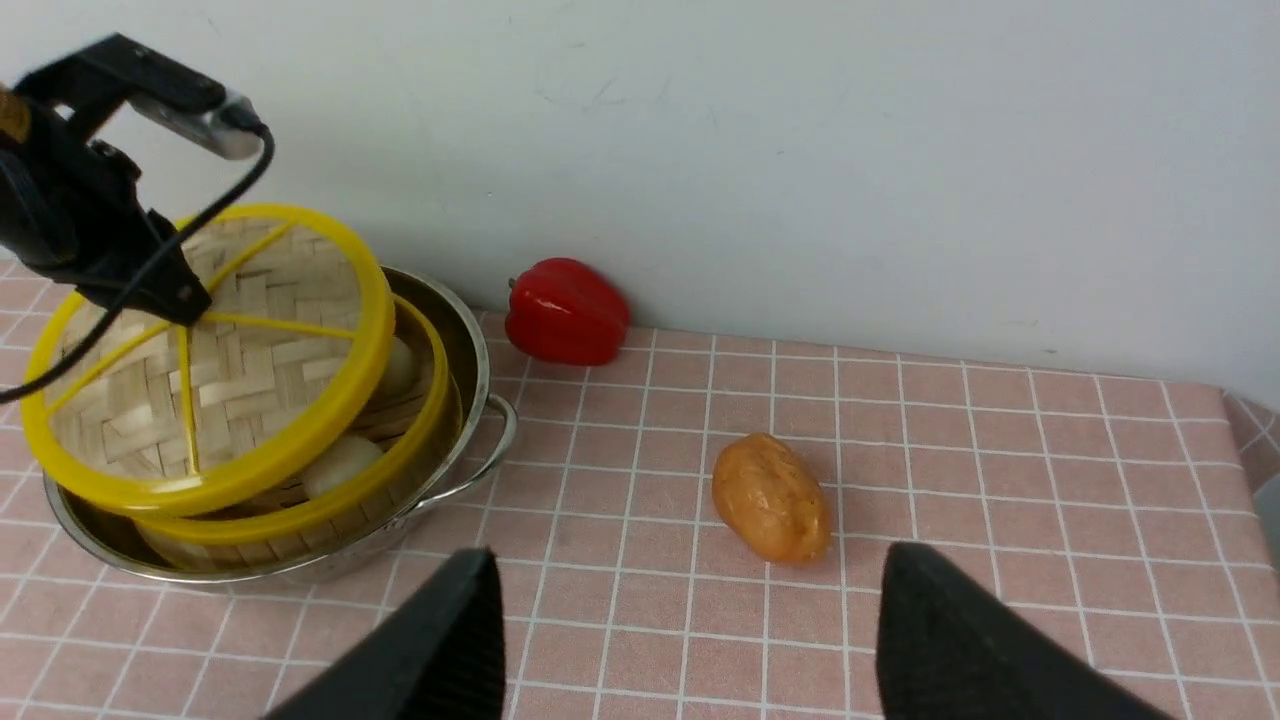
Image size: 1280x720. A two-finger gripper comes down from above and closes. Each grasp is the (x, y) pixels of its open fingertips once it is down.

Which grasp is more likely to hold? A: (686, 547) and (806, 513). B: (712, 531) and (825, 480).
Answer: B

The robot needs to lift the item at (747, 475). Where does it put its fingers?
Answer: [[710, 524], [821, 480]]

